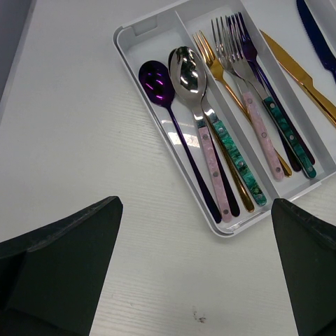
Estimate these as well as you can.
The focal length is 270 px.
Q: How far is the blue knife at (331, 60) laterally from where the fingertips are (cm)?
A: Right by 17 cm
Q: How far is the gold knife at (307, 84) laterally from where the fingertips are (cm)?
A: Right by 14 cm
Q: How far is the white tray at (145, 42) laterally from where the fingertips are (cm)?
A: Left by 7 cm
Q: If the gripper moves 40 cm in the direction it points, is it still short of the gold knife at (307, 84), or not? Answer yes or no.
A: No
Q: How far forward until the jaws are level with the blue knife at (331, 60) (cm)?
A: 27 cm
